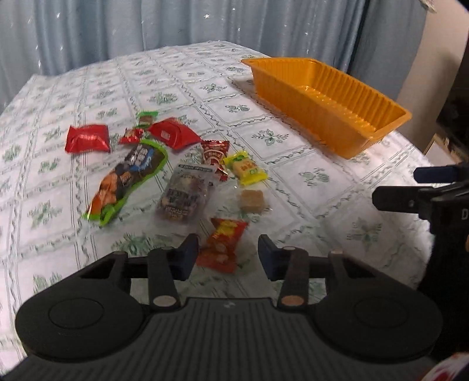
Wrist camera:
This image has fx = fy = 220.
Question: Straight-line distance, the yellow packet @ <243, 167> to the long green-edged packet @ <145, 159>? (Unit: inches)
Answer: 4.2in

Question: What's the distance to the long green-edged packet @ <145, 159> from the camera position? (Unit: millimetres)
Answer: 224mm

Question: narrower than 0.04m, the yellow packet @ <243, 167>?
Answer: Yes

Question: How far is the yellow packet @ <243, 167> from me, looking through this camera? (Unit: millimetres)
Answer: 233mm

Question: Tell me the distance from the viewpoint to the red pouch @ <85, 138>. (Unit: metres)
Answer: 0.232m

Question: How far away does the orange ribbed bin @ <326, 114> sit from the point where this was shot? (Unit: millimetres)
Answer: 252mm

